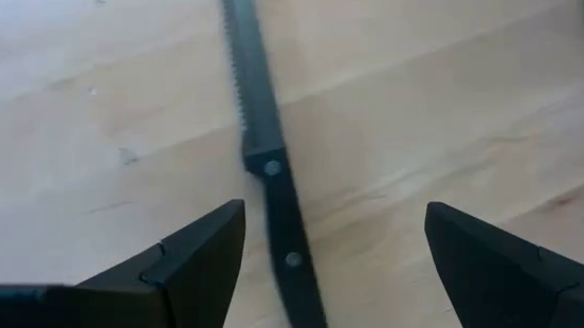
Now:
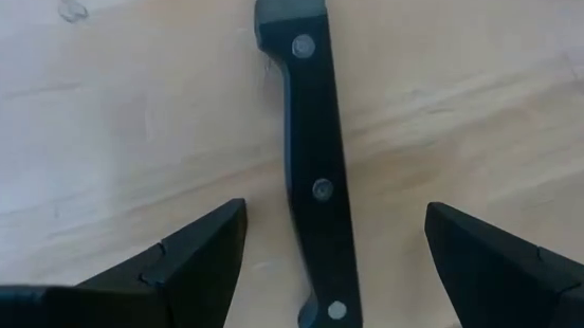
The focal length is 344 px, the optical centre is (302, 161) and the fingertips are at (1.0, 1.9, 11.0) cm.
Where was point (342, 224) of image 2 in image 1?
[309, 286]
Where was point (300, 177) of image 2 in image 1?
[278, 255]
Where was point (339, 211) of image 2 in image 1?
[306, 276]
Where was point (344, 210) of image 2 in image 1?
[311, 274]
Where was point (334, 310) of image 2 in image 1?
out of view
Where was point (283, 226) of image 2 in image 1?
[269, 290]
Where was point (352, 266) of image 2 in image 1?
[321, 321]
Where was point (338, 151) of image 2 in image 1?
[300, 234]
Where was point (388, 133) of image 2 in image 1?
[338, 216]
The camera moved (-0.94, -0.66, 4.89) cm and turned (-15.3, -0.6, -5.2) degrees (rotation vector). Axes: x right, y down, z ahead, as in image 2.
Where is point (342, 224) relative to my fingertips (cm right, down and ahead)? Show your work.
Same point in image 1: (309, 286)
Lens distortion: small
With the camera's turn undone = (309, 286) rotated by (15.3, 0.6, 5.2) degrees = (305, 189)
Shift in x = 305 − 342 = -37 px
Pixels from centre = 305 − 302 = 3 px
Depth = (focal length × move right − pixels from centre × move ahead) / shift = (344 × (-0.94) − 3 × 4.89) / (-37) = (-323.36 − 14.67) / (-37) = -338.03 / (-37) = 9.1 cm
Right of the camera = (x − centre x) × depth / focal length = (342 − 302) × 9.1 / 344 = 1.1 cm
Down from the camera = (y − centre y) × depth / focal length = (224 − 161) × 9.1 / 344 = 1.7 cm
Offset = (right, down, depth) − fingertips = (1.1, 1.7, 9.1) − (1.0, 1.9, 11.0) = (0.1, -0.2, -1.9) cm
Would closing now pinch that exact spot? yes
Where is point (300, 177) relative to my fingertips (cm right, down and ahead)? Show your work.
Same point in image 1: (278, 255)
Lens distortion: small
With the camera's turn undone = (278, 255) rotated by (15.3, 0.6, 5.2) degrees = (278, 159)
Shift in x = 278 − 300 = -22 px
Pixels from centre = 278 − 302 = -24 px
Depth = (focal length × move right − pixels from centre × move ahead) / shift = (344 × (-0.94) − (-24) × 4.89) / (-22) = (-323.36 − (-117.36)) / (-22) = -206 / (-22) = 9.4 cm
Right of the camera = (x − centre x) × depth / focal length = (300 − 302) × 9.4 / 344 = -0.1 cm
Down from the camera = (y − centre y) × depth / focal length = (177 − 161) × 9.4 / 344 = 0.4 cm
Offset = (right, down, depth) − fingertips = (-0.1, 0.4, 9.4) − (1.0, 1.9, 11.0) = (-1.1, -1.5, -1.6) cm
Would closing now pinch that exact spot? no
